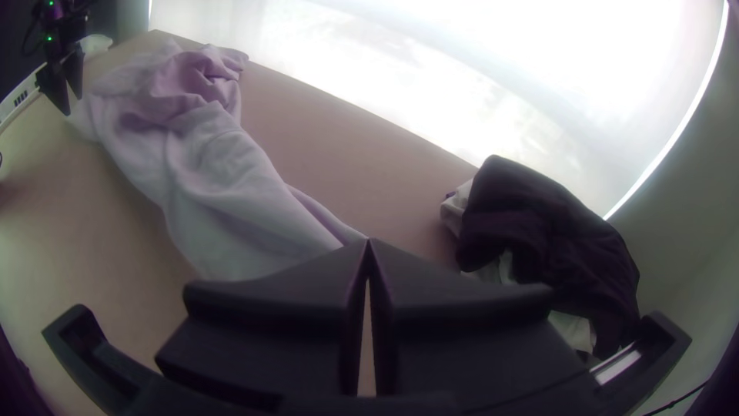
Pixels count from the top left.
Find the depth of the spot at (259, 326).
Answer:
I'd estimate 3.7 centimeters.
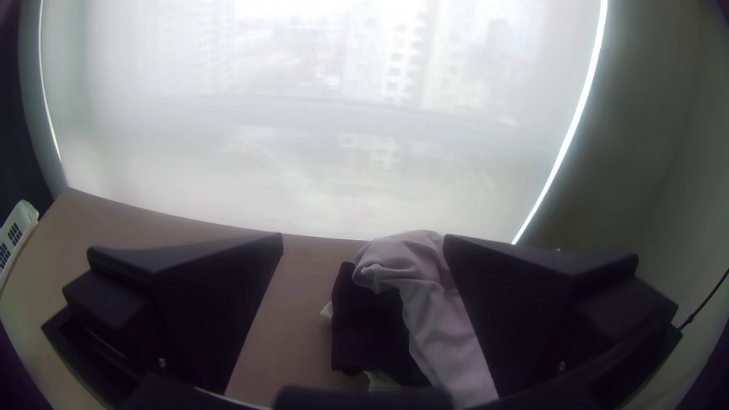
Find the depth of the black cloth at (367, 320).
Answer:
I'd estimate 26.3 centimeters.
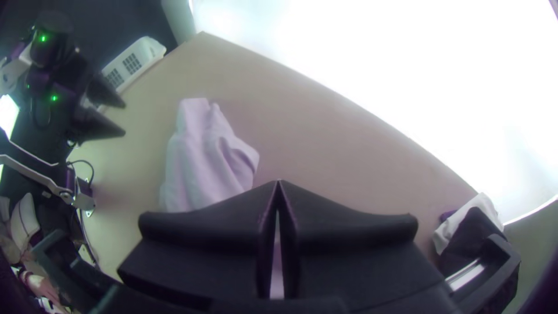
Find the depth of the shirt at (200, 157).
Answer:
I'd estimate 33.7 centimeters.
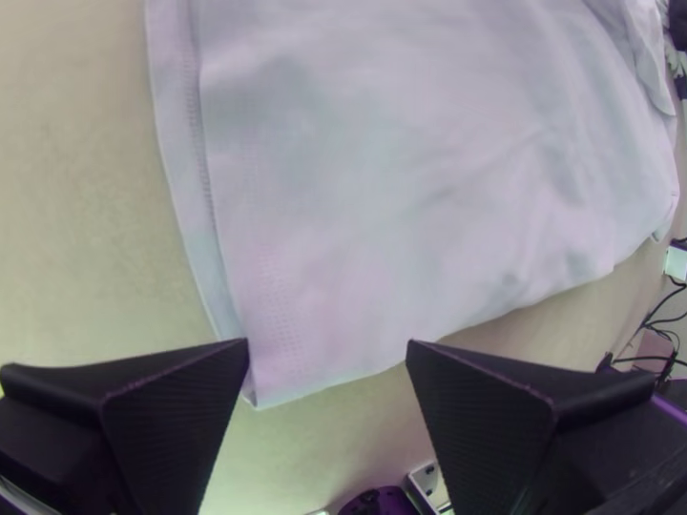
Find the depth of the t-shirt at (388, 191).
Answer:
I'd estimate 13.7 centimeters.
